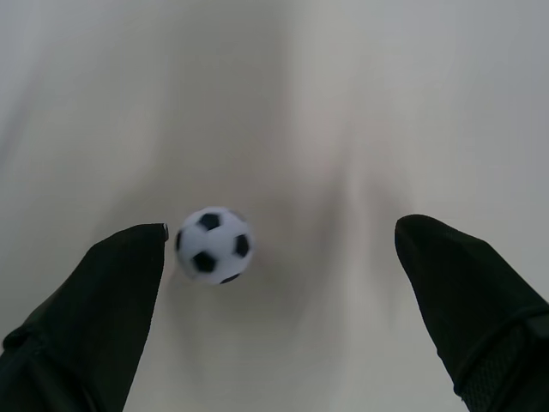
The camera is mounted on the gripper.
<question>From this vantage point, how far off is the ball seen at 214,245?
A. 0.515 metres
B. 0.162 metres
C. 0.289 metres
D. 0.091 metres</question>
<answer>D.</answer>
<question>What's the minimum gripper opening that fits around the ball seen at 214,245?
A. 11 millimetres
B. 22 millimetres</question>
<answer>B.</answer>
